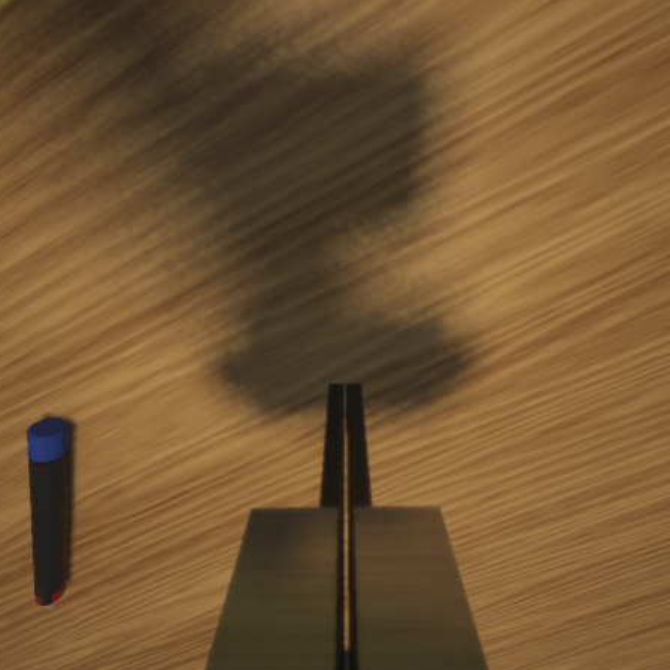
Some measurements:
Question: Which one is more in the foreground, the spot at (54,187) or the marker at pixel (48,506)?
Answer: spot at (54,187)

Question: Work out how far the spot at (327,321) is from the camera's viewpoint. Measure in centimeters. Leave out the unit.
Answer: 11.9

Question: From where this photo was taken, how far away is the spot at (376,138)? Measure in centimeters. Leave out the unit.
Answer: 9.2

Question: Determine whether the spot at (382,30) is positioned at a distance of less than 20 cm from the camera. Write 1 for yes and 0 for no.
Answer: 1

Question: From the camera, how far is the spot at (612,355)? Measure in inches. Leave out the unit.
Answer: 5.1

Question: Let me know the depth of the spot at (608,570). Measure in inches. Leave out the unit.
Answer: 8.0

